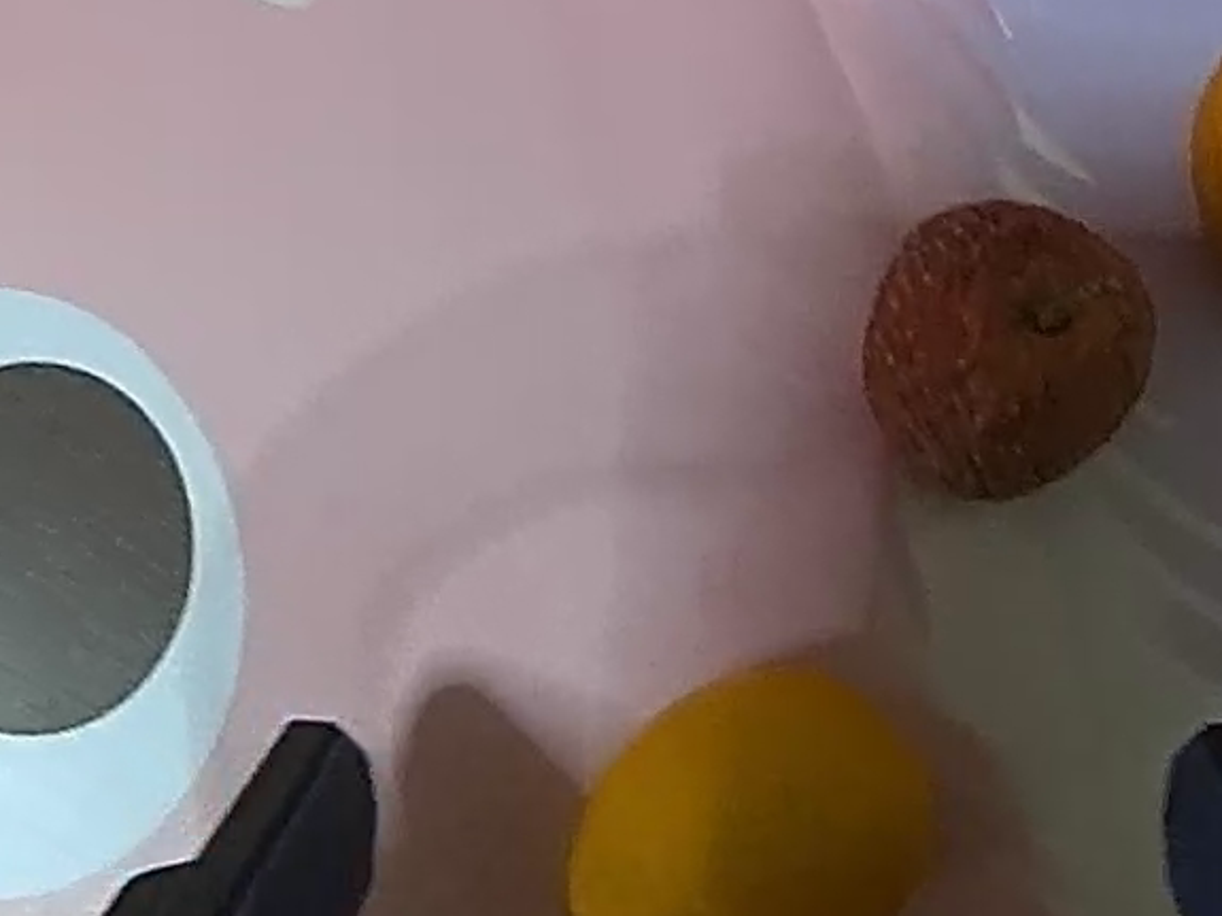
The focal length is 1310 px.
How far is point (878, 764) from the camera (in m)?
0.120
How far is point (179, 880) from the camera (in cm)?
8.4
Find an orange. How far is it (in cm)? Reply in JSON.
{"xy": [753, 838], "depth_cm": 11.3}
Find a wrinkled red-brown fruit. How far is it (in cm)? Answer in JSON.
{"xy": [1012, 349], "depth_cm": 12.8}
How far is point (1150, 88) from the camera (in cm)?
16.8
